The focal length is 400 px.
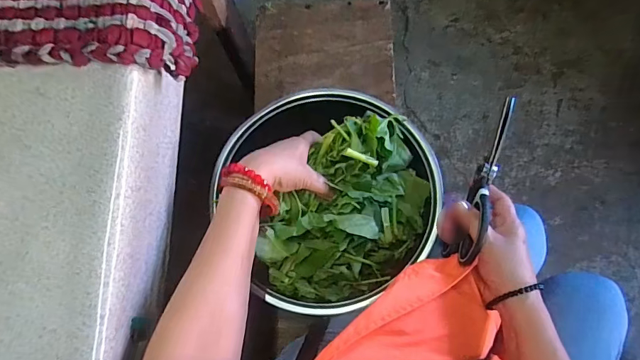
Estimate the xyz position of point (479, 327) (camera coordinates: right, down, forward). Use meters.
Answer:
(0.178, 0.165, 0.429)

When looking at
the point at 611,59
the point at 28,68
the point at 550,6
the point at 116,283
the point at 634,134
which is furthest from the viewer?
the point at 550,6

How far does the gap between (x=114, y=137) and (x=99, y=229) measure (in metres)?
0.083

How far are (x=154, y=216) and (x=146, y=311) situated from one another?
0.092 meters

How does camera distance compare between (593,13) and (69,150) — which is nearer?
(69,150)

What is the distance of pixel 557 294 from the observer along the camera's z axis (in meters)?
0.521

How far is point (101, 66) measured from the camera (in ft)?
1.294

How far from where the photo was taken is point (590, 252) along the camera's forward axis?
0.934m

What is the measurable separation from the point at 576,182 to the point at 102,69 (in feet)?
3.434

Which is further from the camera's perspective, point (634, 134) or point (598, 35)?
point (598, 35)

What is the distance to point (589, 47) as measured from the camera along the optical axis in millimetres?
1121

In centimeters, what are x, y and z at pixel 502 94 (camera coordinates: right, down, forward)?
(49.6, -22.9, 107.9)

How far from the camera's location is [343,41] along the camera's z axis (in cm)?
69.8

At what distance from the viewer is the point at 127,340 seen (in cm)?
35.0

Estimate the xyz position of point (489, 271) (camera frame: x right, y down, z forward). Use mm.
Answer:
(183, 99, 418)

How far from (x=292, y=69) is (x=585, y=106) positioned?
81.8 centimetres

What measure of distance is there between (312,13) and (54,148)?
1.576 feet

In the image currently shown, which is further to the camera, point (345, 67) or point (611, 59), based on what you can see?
point (611, 59)

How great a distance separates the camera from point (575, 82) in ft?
3.445

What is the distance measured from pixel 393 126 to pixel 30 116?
38.8 cm

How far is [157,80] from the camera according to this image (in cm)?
43.3

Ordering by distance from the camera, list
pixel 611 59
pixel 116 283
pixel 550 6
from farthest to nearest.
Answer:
1. pixel 550 6
2. pixel 611 59
3. pixel 116 283

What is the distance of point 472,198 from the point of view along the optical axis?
0.465 m
